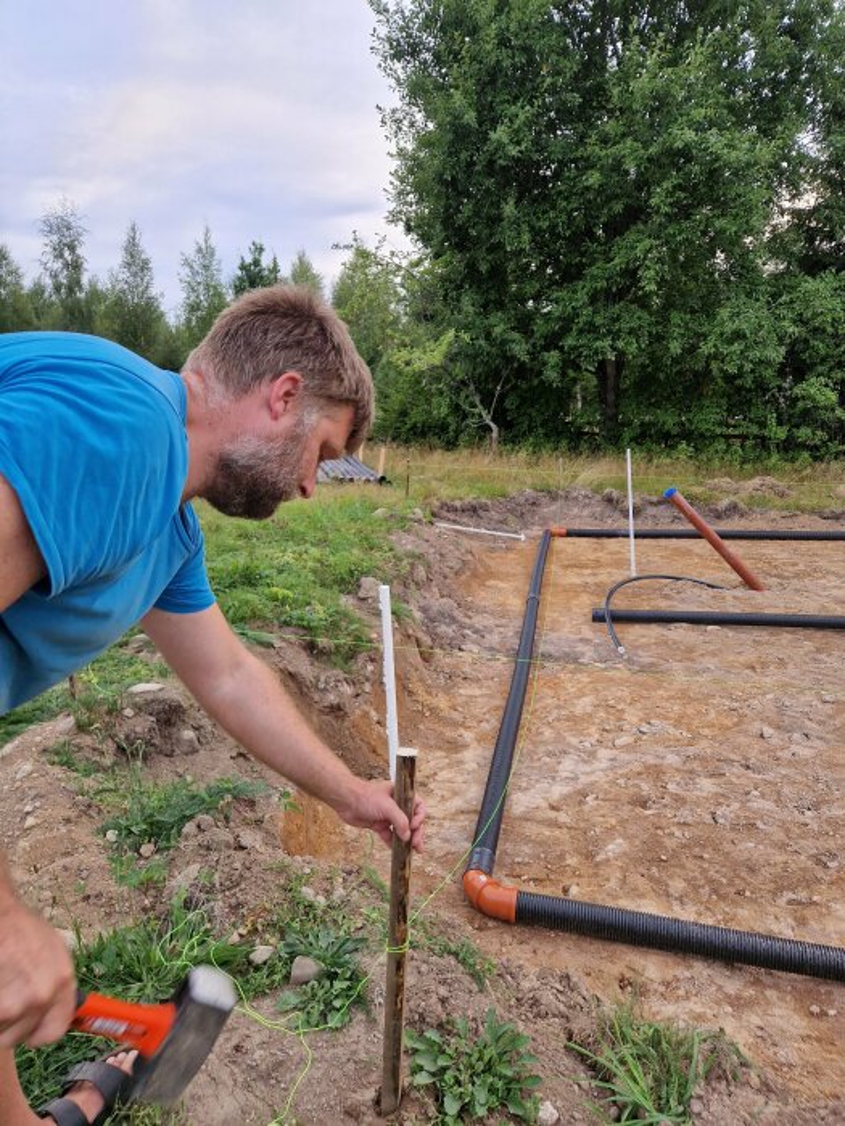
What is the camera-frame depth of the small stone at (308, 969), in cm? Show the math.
Edges: (290, 970), (323, 970)
Physical span across the view: about 10.3 cm
Span in pixels = 323 - 290 = 33 px
Focal length: about 690 px
Distance from the camera = focal length * physical span / span in pixels = 690 * 10.3 / 33 = 215.4 cm
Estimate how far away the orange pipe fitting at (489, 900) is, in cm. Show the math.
Edges: (462, 884), (516, 909)
Physical span across the view: about 23.5 cm
Span in pixels = sqrt((516 - 462)^2 + (909 - 884)^2) = 60 px
Distance from the camera = focal length * physical span / span in pixels = 690 * 23.5 / 60 = 270.2 cm
